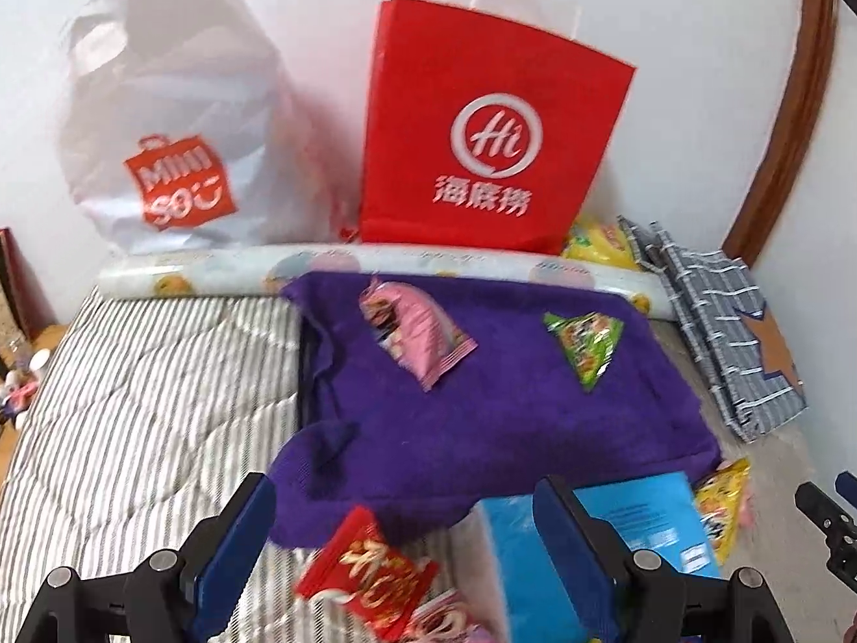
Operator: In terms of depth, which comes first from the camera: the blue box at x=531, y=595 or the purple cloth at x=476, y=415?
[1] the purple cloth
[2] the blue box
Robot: 2
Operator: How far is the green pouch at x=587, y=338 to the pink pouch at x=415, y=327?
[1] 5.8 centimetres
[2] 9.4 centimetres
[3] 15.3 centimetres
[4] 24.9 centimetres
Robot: 3
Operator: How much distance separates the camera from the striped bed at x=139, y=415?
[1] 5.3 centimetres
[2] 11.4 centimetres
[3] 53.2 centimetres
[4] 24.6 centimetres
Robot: 4
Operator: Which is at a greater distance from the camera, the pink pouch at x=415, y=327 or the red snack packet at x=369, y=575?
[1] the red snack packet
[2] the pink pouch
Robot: 2
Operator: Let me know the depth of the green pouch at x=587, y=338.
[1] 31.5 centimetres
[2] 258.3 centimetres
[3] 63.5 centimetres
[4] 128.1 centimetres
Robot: 1
